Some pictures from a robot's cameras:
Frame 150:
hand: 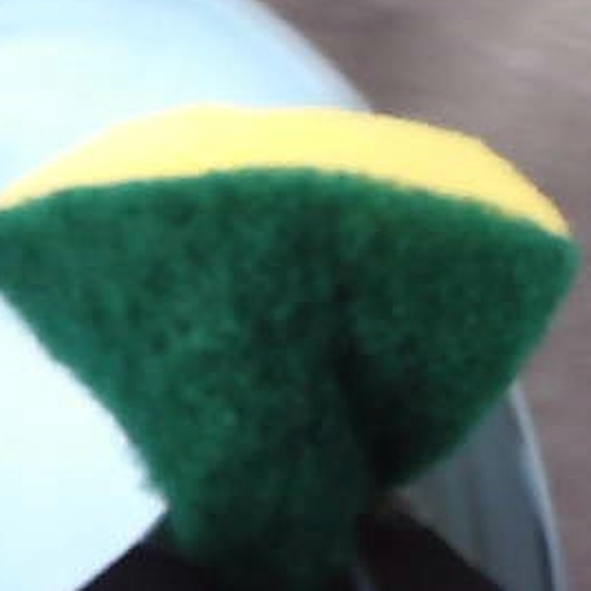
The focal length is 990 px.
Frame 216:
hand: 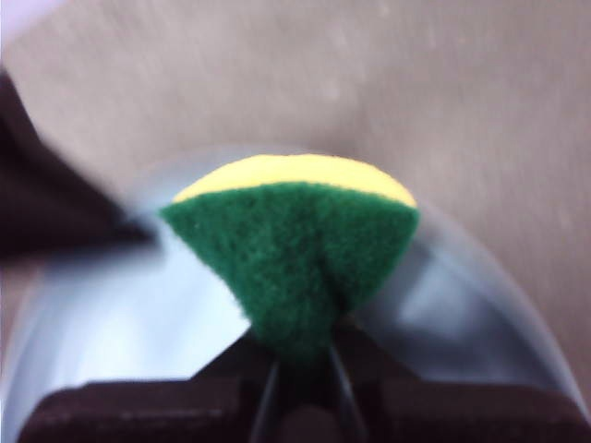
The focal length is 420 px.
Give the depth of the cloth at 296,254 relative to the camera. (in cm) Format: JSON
{"value_cm": 8.7}
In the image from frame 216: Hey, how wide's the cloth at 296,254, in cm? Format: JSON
{"value_cm": 4.7}
